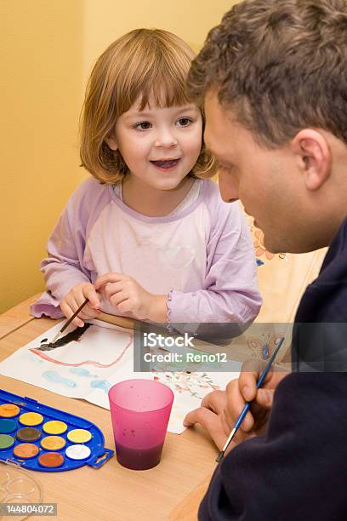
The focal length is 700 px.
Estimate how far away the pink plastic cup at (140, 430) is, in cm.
95.9
